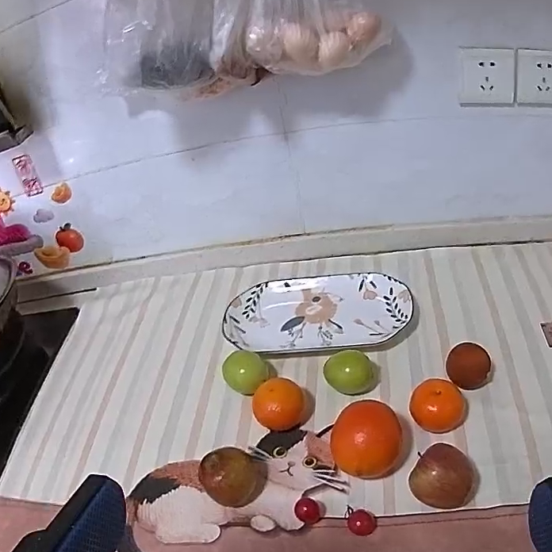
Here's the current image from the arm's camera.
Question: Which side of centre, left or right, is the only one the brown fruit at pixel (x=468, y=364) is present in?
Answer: right

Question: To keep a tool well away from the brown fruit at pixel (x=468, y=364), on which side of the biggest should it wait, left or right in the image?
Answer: left

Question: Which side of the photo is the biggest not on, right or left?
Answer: left

